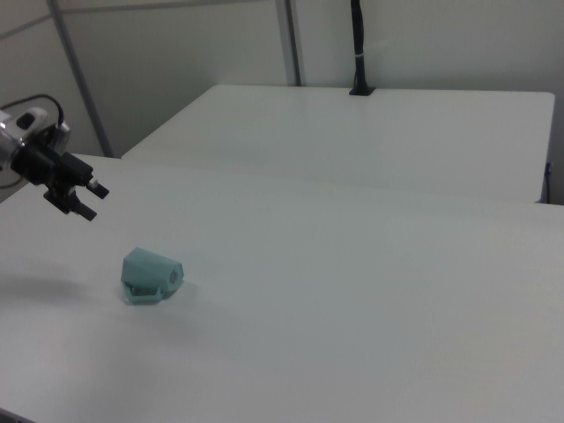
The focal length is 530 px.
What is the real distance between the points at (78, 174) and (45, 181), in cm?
10.3
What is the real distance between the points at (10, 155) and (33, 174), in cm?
5.2
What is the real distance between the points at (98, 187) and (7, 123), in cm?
19.8
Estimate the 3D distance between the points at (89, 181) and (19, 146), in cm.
13.9
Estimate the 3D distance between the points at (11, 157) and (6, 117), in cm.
7.6
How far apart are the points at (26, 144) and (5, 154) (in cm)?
4.1
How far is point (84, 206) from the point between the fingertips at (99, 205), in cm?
5.1
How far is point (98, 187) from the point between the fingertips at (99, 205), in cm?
5.9
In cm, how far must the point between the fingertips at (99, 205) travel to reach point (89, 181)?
6.7
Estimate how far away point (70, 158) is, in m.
0.985
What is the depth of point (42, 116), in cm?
99.2
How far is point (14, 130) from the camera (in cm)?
97.5
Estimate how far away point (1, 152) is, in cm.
97.4
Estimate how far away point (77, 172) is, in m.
0.976
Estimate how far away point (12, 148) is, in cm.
97.4
